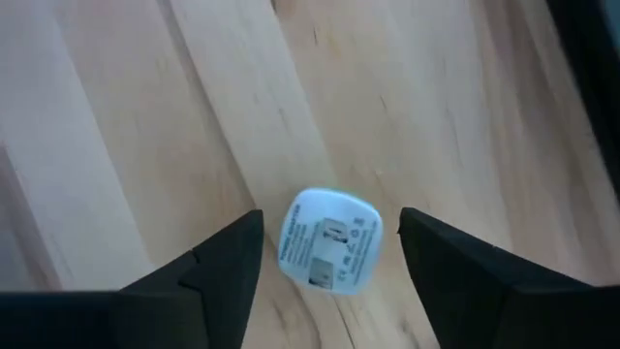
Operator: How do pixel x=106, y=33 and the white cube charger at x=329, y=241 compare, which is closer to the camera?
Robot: white cube charger at x=329, y=241
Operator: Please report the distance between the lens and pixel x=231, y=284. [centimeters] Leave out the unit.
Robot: 7
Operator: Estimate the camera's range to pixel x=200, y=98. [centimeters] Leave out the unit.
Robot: 13
